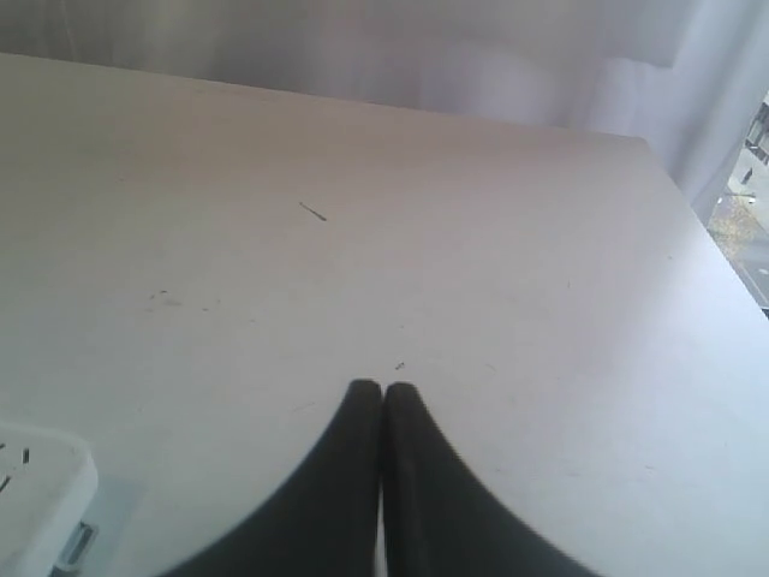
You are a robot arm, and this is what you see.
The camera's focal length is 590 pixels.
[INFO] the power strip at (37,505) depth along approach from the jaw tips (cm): 9
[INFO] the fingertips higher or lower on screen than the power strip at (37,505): higher
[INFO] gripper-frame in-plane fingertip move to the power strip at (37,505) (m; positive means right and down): -0.13, 0.10
